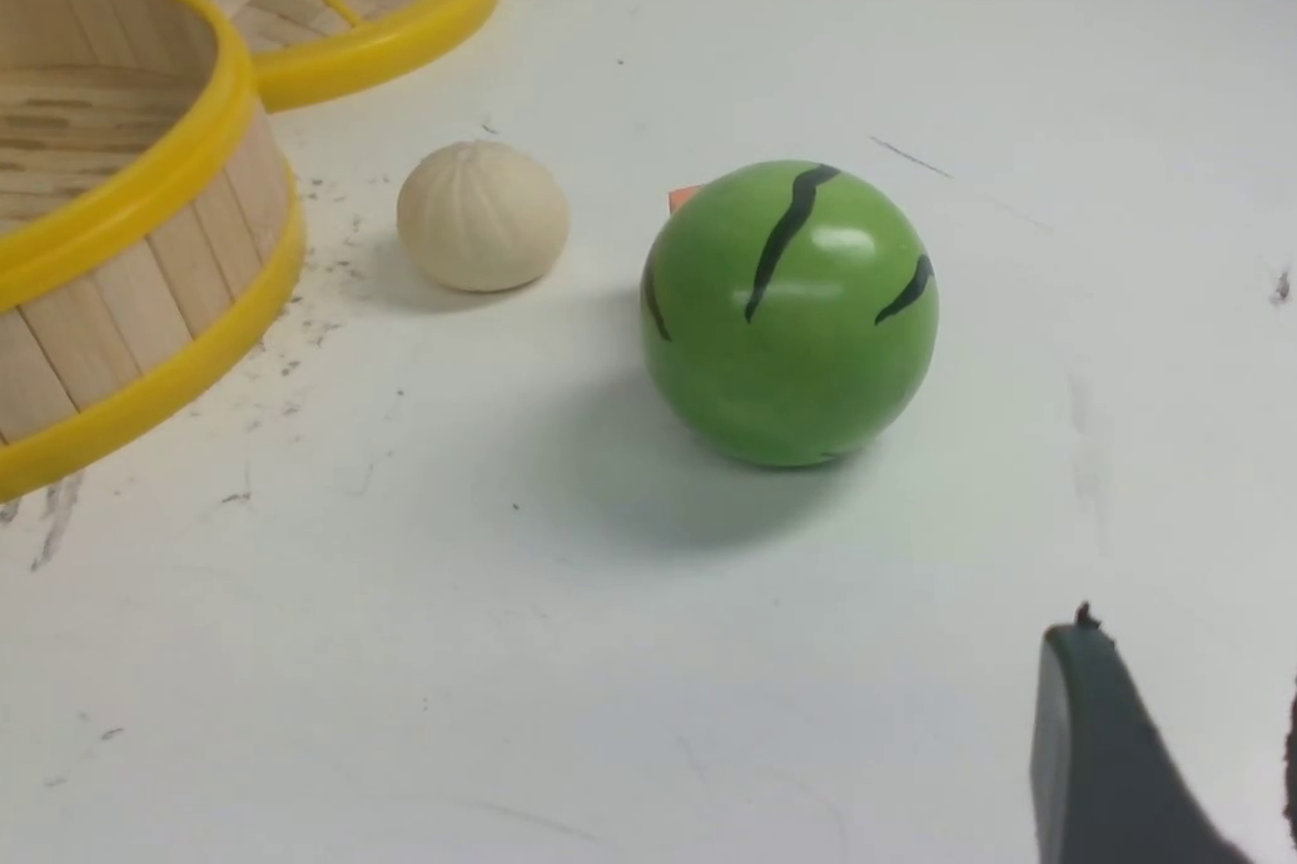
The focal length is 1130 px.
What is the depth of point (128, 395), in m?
0.315
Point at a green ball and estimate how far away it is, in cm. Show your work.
Position in the image: (786, 289)
Edges: (677, 413), (899, 211)
Size in the image = √((899 − 677)² + (413 − 211)²) = 300 px
Real size ≈ 7.3 cm
Distance from the camera = focal length × real size / size in the image = 1130 × 7.3 / 300 = 27.5 cm
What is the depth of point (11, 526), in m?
0.300
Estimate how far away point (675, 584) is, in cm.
27.6
